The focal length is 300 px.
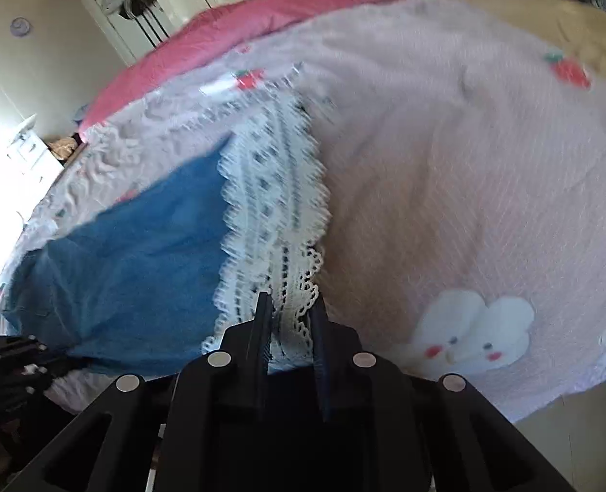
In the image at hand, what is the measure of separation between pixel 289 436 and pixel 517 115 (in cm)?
23.7

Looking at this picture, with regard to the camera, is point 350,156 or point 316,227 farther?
point 350,156

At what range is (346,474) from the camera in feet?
0.337

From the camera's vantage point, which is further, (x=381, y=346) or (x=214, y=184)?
(x=214, y=184)

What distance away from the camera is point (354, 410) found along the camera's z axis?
0.064m

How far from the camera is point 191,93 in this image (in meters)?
0.536

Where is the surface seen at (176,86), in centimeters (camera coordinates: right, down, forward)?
(-32.5, -41.2, 64.2)

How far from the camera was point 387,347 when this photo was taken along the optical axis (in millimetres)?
147

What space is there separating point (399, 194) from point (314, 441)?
14.0 cm

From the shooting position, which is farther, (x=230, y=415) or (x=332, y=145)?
(x=332, y=145)

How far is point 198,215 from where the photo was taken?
0.692ft

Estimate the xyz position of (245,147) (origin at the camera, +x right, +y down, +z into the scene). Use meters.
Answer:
(-0.041, -0.069, 0.199)

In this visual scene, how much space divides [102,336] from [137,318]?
51mm

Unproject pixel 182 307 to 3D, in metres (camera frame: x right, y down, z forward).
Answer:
(-0.081, 0.043, 0.186)

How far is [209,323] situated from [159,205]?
0.413 ft

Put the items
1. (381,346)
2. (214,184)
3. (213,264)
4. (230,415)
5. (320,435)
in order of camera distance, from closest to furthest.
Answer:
(230,415) < (320,435) < (381,346) < (213,264) < (214,184)

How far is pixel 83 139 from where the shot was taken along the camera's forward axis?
0.919 metres

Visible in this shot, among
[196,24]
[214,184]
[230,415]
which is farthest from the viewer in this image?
[196,24]

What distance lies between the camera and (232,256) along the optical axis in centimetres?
17.3

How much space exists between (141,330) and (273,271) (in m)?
0.128

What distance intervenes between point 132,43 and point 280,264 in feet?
12.769

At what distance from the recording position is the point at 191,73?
657 millimetres

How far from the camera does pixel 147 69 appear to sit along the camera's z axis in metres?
0.747
